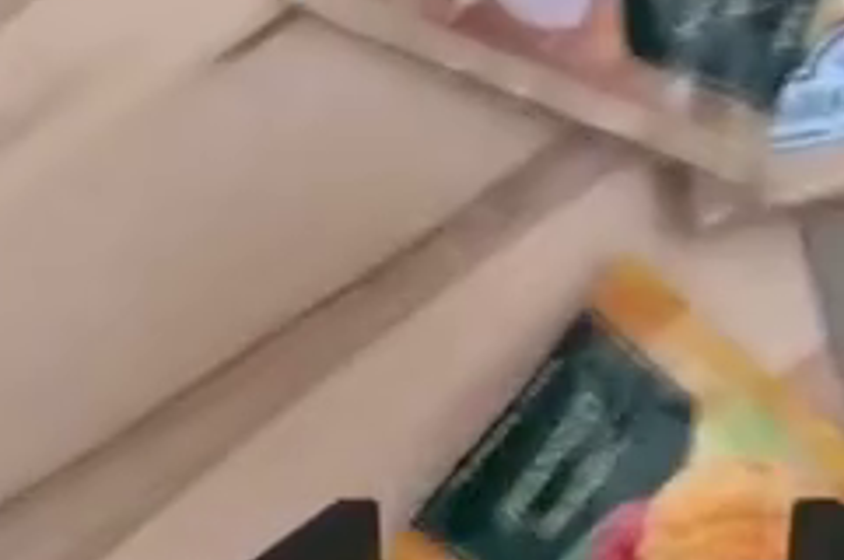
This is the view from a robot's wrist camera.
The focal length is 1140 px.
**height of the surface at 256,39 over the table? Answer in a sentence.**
It's 0.00 m up.

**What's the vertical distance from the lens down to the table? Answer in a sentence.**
It's 0.17 m up.

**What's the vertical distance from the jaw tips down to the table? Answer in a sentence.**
I'd estimate 0.07 m.

